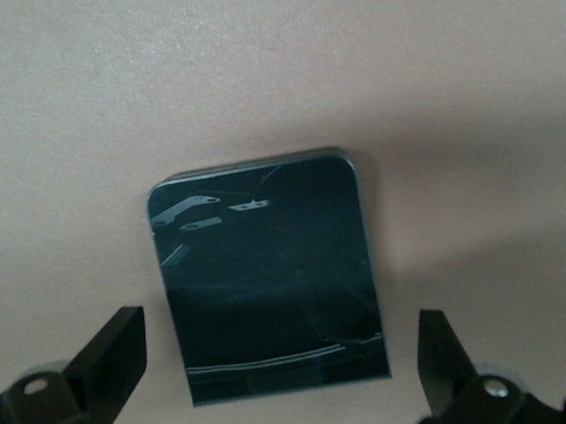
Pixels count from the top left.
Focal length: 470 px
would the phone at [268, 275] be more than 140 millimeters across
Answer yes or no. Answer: no
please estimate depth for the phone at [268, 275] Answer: 16.0 centimeters
